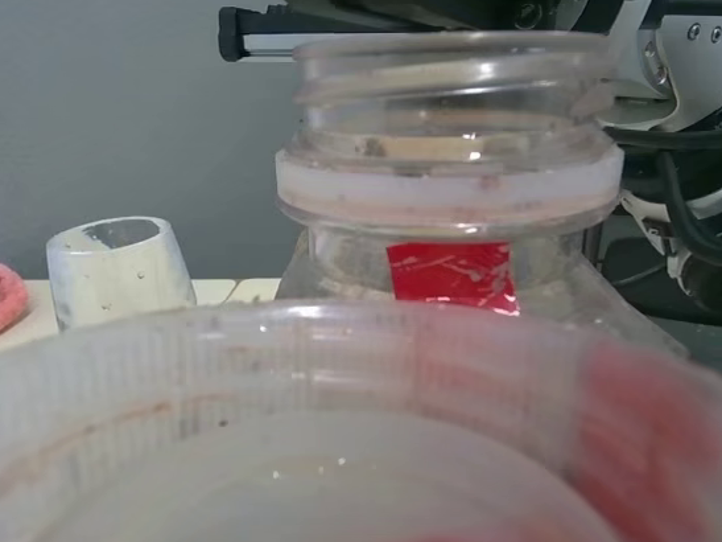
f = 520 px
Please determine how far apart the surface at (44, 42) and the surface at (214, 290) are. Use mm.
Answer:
334 millimetres
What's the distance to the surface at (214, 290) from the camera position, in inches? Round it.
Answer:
23 inches
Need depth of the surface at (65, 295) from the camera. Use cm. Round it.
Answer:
24 centimetres
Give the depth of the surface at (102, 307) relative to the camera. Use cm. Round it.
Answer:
24 centimetres
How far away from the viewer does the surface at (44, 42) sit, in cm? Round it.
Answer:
58 centimetres
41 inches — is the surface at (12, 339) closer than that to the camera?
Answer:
Yep
